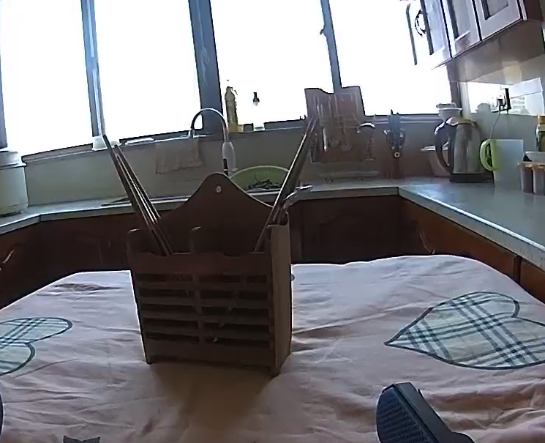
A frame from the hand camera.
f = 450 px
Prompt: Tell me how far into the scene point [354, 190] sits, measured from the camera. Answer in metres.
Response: 1.7

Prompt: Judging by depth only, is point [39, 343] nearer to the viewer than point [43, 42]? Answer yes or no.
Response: yes

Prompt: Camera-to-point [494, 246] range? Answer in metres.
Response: 0.8

